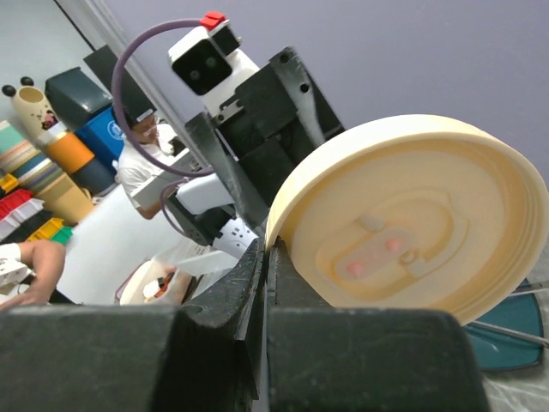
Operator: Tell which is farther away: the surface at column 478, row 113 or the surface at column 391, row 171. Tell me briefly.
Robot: The surface at column 478, row 113, by depth.
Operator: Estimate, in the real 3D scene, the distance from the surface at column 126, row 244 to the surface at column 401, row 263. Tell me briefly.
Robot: Best guess: 234.3cm.
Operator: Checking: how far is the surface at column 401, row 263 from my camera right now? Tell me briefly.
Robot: Estimated at 16.2cm.
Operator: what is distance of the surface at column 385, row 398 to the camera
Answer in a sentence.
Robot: The depth is 2.8cm.
